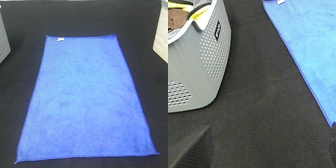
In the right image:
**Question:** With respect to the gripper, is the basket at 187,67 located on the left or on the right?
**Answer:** Left, judging by the image.

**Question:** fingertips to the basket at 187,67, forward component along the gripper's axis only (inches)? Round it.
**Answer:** Close to 10 in.

